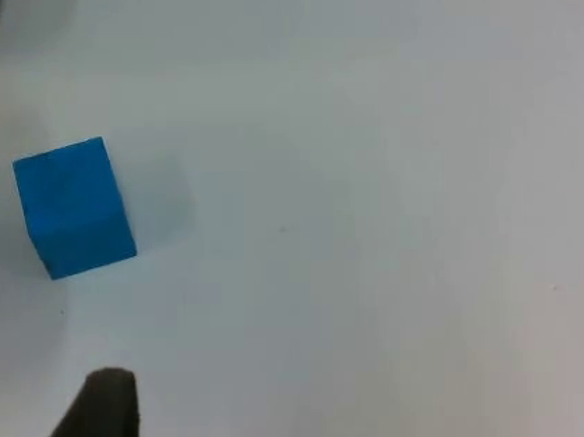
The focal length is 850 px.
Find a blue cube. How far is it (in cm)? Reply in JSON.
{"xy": [73, 206], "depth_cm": 42.4}
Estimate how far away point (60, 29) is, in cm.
56.0
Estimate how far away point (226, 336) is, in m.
0.430
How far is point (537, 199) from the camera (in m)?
0.454
